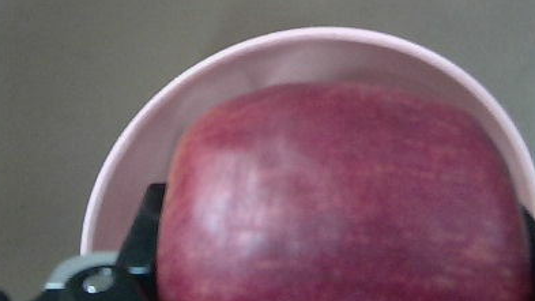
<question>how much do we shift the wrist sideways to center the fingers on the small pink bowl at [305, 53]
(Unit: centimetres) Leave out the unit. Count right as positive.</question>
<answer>-0.5</answer>
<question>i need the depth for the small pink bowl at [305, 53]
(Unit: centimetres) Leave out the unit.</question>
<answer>18.1</answer>
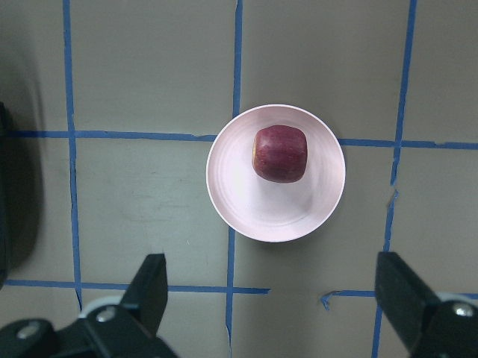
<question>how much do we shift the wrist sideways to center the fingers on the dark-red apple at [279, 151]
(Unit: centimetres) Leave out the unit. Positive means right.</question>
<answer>2.5</answer>
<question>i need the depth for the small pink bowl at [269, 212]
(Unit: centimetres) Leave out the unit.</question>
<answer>52.2</answer>
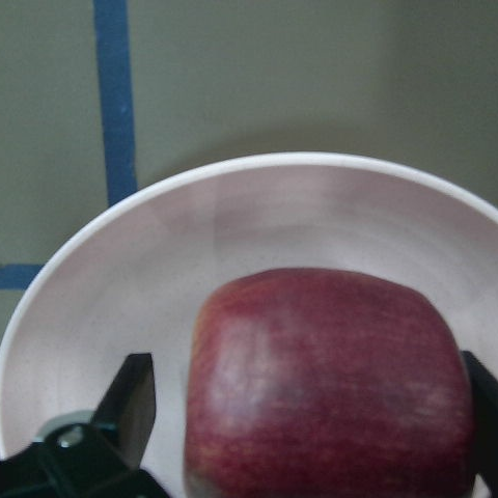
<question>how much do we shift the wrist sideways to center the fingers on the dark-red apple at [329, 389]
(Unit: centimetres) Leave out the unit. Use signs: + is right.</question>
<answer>0.3</answer>
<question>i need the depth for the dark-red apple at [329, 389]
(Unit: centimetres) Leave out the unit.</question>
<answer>9.8</answer>
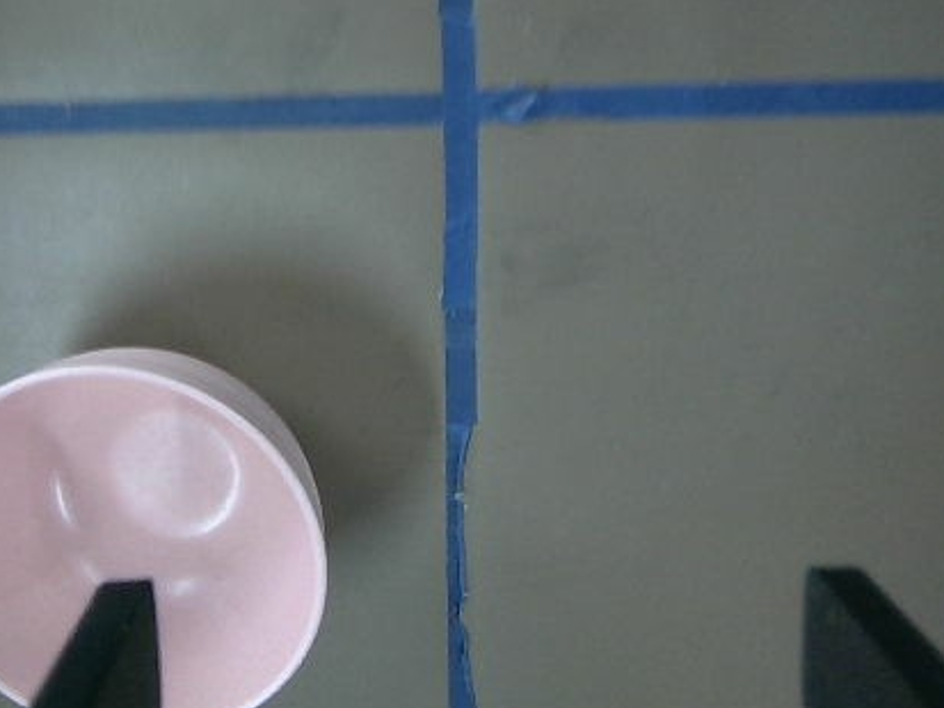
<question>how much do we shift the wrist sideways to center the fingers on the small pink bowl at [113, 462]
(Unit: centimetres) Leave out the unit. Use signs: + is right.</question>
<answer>-10.5</answer>
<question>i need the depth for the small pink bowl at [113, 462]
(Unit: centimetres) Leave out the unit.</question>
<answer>34.5</answer>
